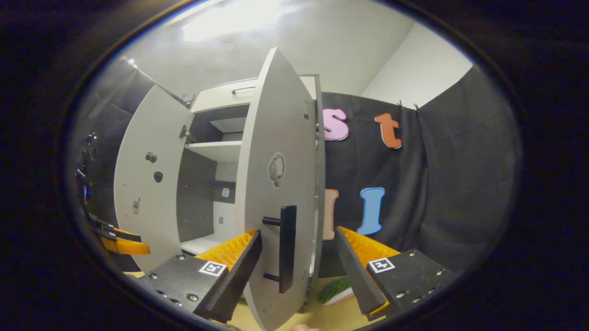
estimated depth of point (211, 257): 78 mm
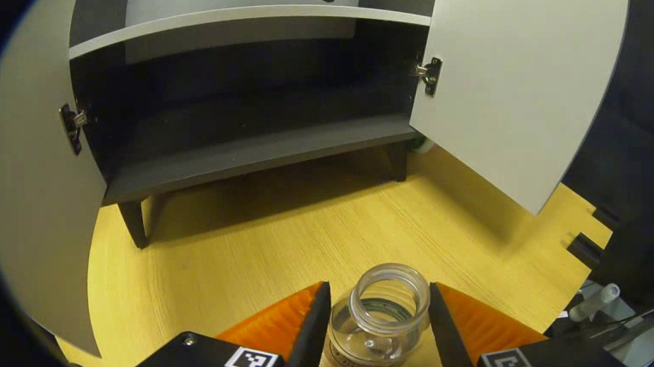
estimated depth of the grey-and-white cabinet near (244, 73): 477 mm
